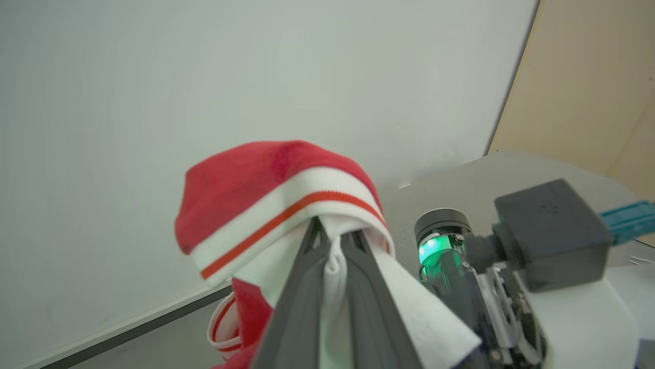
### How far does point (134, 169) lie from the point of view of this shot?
About 50.2 cm.

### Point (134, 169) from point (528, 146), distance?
About 163.4 cm.

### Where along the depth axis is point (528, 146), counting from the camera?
About 126.0 cm.

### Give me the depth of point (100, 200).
About 48.5 cm.

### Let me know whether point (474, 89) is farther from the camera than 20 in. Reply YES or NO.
YES.

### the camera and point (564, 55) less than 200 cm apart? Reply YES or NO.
YES.

